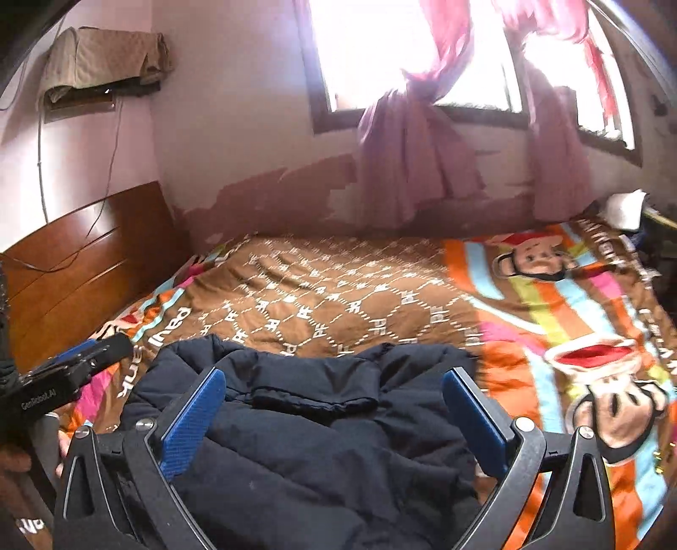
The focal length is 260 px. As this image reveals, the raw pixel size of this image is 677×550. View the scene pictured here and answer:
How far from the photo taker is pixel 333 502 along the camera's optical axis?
0.602ft

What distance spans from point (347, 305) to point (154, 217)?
113.6 cm

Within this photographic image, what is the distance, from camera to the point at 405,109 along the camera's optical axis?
28.67 inches

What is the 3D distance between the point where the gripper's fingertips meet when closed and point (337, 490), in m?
0.164

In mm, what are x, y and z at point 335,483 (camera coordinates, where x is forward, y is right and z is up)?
(200, 1, -182)

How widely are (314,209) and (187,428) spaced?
106.4 centimetres

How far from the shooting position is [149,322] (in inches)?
25.52

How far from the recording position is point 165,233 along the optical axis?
109.2cm

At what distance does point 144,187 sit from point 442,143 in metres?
1.342

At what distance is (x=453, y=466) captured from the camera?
19.5 centimetres

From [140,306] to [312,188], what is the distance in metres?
0.829

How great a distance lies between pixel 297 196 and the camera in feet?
3.418

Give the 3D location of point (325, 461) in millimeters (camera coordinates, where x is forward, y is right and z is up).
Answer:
(216, -10, -165)

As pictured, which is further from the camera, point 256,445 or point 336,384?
point 336,384

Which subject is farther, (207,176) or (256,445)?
(207,176)

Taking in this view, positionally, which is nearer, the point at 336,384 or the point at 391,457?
the point at 391,457

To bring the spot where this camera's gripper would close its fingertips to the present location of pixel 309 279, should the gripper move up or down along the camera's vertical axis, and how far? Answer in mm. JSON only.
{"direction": "up", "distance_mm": 75}

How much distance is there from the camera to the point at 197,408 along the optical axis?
0.275ft

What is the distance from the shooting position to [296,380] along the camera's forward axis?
1.054 feet

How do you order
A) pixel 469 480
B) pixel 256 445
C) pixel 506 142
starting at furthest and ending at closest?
pixel 506 142, pixel 256 445, pixel 469 480

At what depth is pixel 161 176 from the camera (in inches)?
42.57

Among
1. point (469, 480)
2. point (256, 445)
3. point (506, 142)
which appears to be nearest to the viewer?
point (469, 480)

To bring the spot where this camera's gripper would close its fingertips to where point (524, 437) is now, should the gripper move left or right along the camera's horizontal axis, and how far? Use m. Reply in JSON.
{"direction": "right", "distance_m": 0.060}

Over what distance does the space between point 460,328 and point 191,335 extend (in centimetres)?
53.6

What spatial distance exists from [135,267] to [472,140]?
1.507m

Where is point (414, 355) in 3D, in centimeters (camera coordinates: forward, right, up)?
(32.4, 10.5, -8.2)

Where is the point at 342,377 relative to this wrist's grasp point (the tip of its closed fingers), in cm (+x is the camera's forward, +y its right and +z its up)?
(20.4, 0.9, -7.6)
